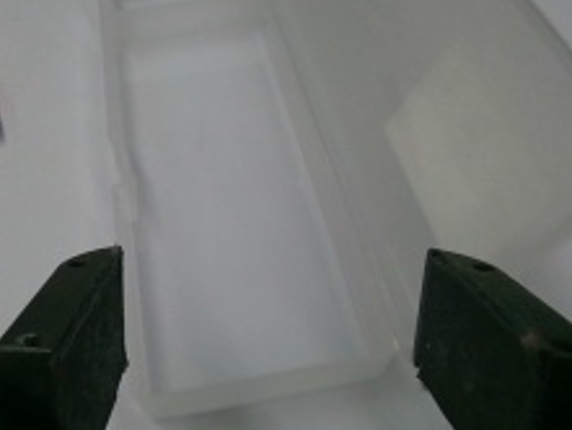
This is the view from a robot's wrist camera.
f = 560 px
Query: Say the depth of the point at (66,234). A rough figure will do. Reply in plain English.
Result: Around 19 centimetres.
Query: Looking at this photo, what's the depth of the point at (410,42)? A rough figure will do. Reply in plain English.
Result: The camera is 25 centimetres from the point at (410,42).
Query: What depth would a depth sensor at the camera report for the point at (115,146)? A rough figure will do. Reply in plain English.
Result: About 21 centimetres from the camera.
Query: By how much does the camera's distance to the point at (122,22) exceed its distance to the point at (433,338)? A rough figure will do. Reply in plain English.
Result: Roughly 16 centimetres.
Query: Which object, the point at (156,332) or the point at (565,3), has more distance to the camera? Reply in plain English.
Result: I think the point at (565,3).
